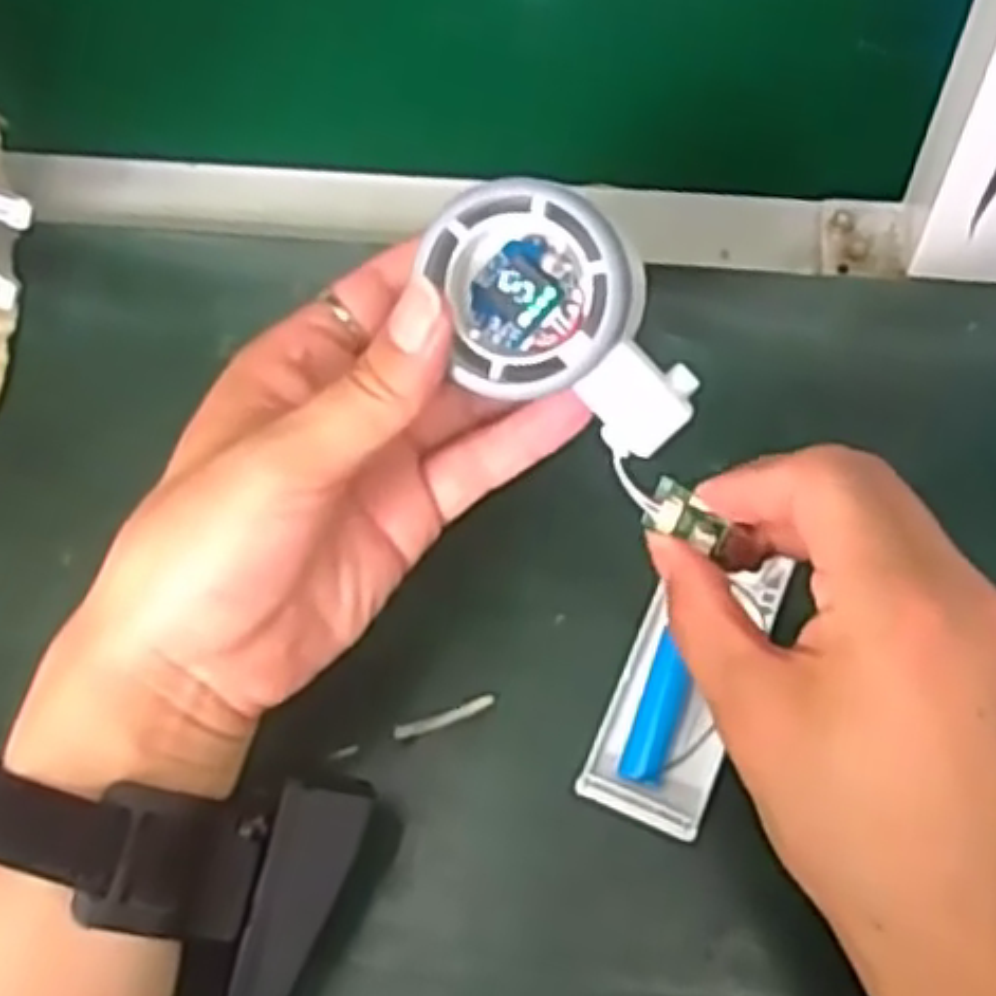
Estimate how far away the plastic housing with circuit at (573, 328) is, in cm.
33.8
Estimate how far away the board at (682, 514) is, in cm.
36.8
